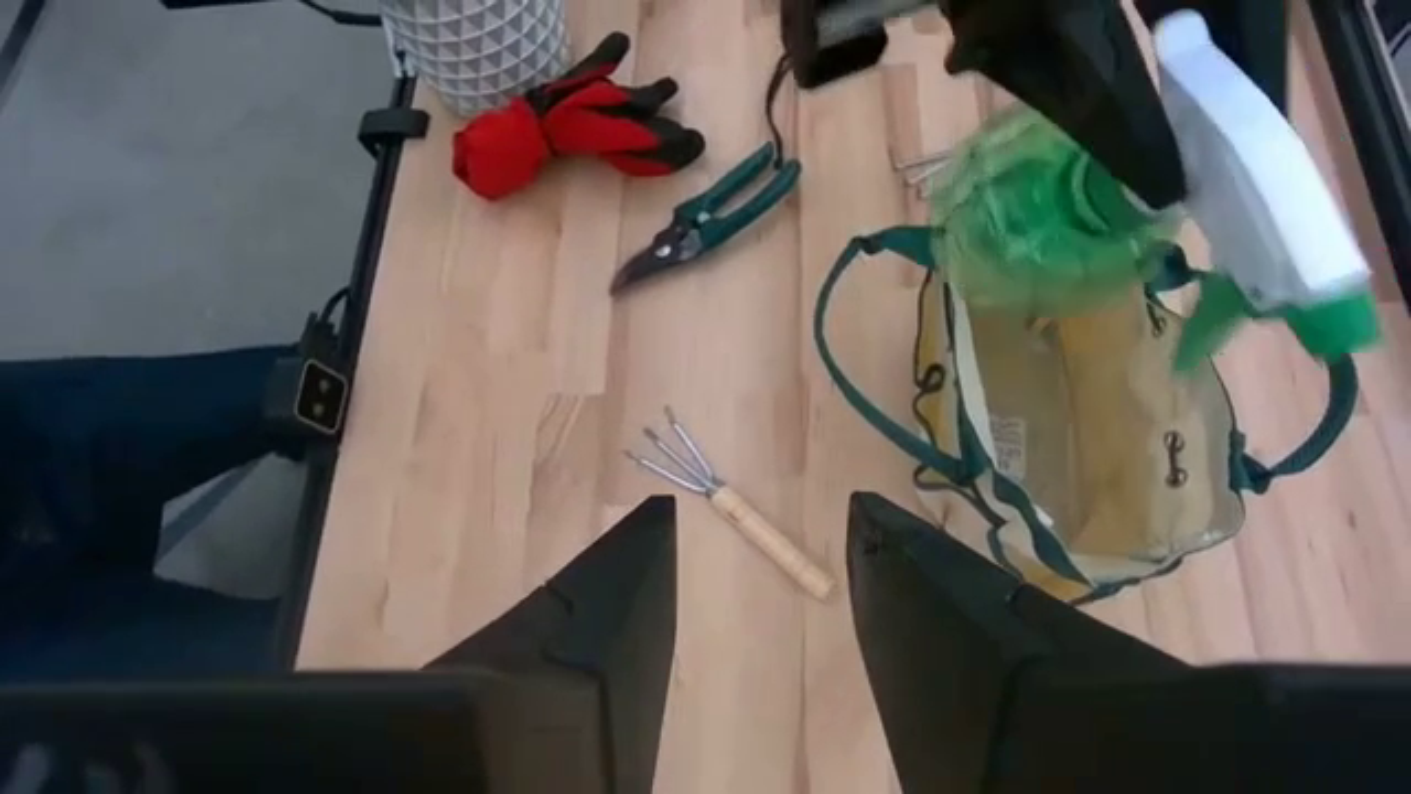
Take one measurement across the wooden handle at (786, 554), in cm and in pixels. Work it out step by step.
Physical size ≈ 9.4 cm
Endpoints: (715, 492), (829, 592)
Size in the image = √((829 - 715)² + (592 - 492)²) = 152 px
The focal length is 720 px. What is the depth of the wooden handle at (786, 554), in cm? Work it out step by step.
Depth = focal length × physical size / size in the image = 720 × 9.4 / 152 = 44.5 cm
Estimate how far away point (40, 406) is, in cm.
61.3
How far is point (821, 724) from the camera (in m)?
0.421
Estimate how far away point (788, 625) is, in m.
0.441
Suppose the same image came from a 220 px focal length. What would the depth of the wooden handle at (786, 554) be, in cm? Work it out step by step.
Depth = focal length × physical size / size in the image = 220 × 9.4 / 152 = 13.6 cm
